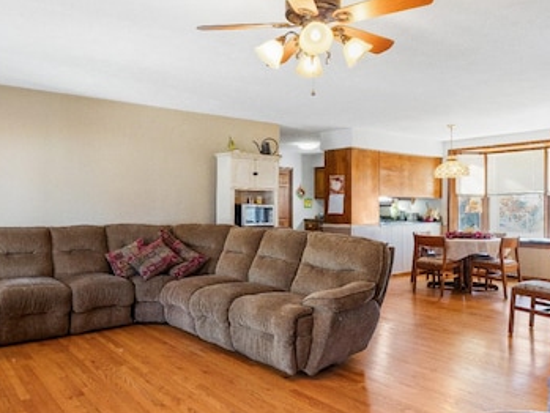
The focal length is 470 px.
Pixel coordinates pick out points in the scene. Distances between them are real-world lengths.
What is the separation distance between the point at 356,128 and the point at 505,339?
402 cm

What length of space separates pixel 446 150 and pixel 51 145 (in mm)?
6747

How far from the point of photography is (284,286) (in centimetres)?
399

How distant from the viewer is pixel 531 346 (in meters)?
4.04

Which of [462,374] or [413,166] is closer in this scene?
[462,374]

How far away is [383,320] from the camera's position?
4858mm

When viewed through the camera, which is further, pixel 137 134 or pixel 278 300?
pixel 137 134

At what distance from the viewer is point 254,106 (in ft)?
18.8

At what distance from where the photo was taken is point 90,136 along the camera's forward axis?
5254 mm

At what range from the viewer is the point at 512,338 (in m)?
4.28

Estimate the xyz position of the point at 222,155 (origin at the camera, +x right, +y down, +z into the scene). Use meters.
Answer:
(-0.68, -0.66, 6.08)

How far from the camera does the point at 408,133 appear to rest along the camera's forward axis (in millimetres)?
7920

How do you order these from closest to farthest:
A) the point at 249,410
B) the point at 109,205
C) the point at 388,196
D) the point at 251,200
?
the point at 249,410 → the point at 109,205 → the point at 251,200 → the point at 388,196

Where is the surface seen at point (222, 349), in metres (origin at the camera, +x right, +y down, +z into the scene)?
(-0.43, 1.15, 3.79)

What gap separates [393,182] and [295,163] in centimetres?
228

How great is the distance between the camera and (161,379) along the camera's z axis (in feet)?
10.3

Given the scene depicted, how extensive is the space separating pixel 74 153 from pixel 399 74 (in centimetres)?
350

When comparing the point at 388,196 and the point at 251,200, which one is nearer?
the point at 251,200

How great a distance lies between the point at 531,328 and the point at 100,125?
16.1 feet

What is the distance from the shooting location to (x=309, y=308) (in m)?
3.23

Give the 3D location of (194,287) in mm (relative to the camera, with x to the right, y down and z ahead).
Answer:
(-714, 716, 4131)

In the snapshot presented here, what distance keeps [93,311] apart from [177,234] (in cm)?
132

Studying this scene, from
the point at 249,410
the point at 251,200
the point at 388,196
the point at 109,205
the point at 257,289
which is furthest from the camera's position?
the point at 388,196
